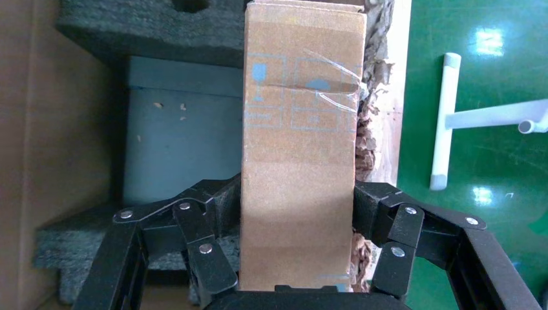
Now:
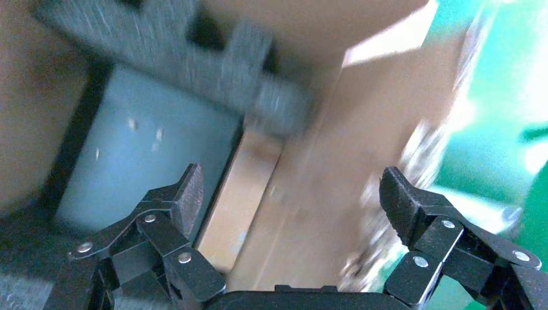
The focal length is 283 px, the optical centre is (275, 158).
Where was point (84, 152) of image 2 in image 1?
[129, 139]
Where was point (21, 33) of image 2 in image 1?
[53, 43]
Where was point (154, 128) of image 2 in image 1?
[177, 104]
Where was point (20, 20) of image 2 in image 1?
[49, 31]
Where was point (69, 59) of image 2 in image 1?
[94, 63]
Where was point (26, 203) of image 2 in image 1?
[98, 192]
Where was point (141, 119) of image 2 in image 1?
[164, 98]
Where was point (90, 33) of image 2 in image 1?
[100, 26]
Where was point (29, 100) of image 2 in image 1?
[74, 99]
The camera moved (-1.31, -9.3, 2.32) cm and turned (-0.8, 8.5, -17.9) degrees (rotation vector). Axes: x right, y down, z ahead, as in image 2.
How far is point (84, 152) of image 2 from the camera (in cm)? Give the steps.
Same point in image 1: (129, 139)
Lens distortion: small
Corrected for the turn = (129, 139) rotated by (0.8, -8.5, 17.9) degrees = (87, 78)
Shift in y = 78 − 152 = -74 px
Pixels from centre = 78 − 158 = -80 px
Depth = (focal length × move down − pixels from centre × move ahead) / shift = (283 × (-9.3) − (-80) × 2.32) / (-74) = (-2631.9 − (-185.6)) / (-74) = -2446.3 / (-74) = 33.1 cm
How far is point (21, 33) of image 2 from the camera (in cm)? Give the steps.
Same point in image 1: (53, 43)
Lens distortion: small
Corrected for the turn = (53, 43) rotated by (0.8, -8.5, 17.9) degrees = (31, -56)
Shift in y = -56 − 33 = -89 px
Pixels from centre = -56 − 158 = -214 px
Depth = (focal length × move down − pixels from centre × move ahead) / shift = (283 × (-9.3) − (-214) × 2.32) / (-89) = (-2631.9 − (-496.48)) / (-89) = -2135.42 / (-89) = 24.0 cm
